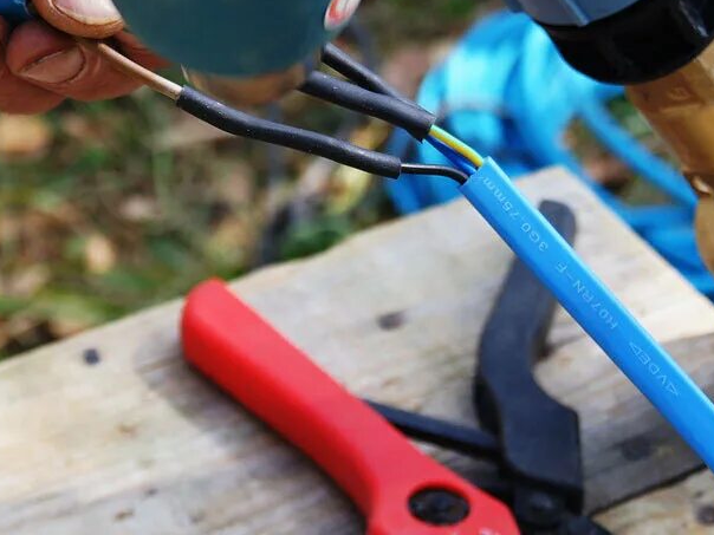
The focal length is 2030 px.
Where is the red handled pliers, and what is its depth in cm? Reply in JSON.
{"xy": [383, 448], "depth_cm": 73.3}
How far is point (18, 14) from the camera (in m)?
0.702
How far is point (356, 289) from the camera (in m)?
0.848
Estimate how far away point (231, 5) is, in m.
0.516
